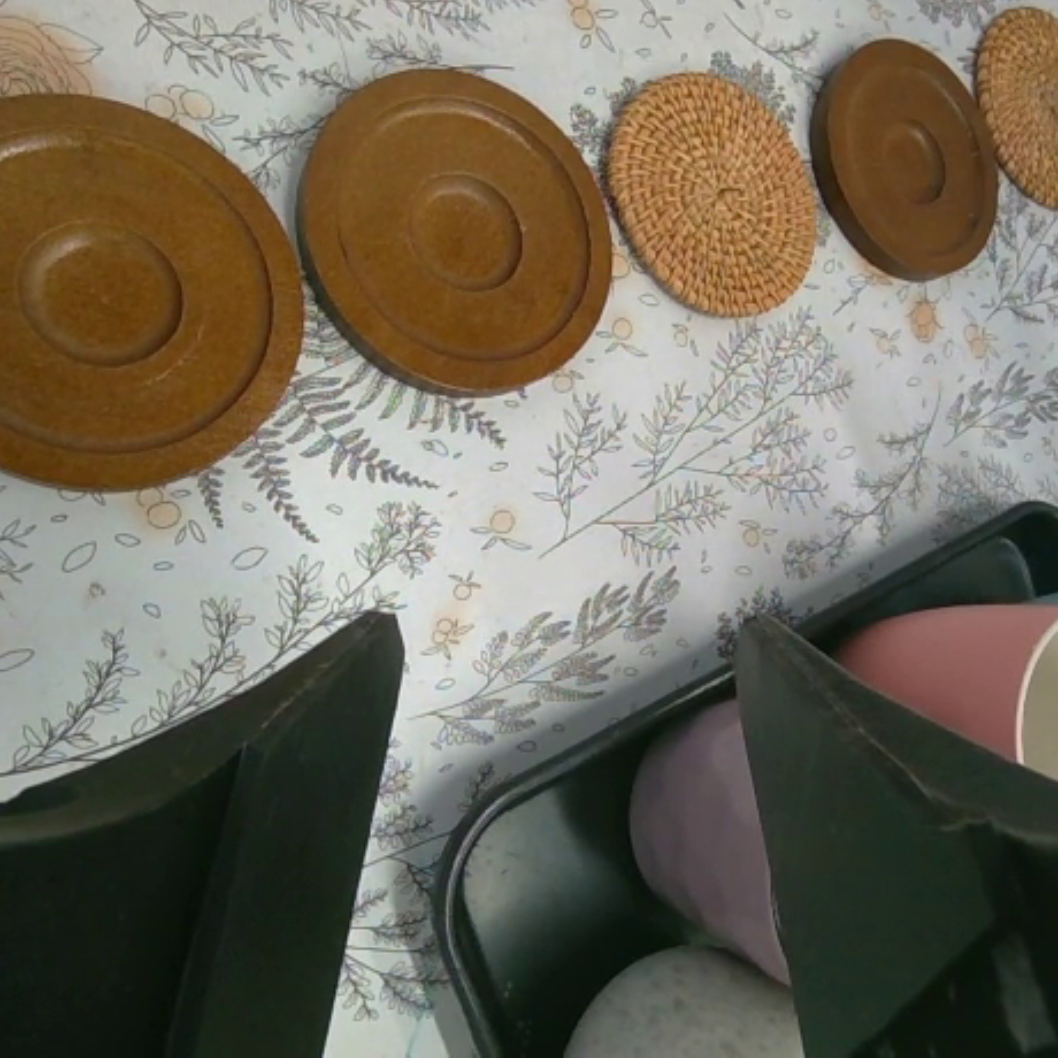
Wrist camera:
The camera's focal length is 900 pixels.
(1) How wide is the dark wooden coaster at <451, 217>, for grasping purposes?
Solution: 106mm wide.
(2) Given the woven coaster at <707, 173> and the large brown wooden disc at <900, 139>, return the one closer to the camera.
Solution: The woven coaster is in front.
(3) The large brown wooden disc at <900, 139> is how far from the woven coaster at <707, 173>?
Solution: Roughly 117mm.
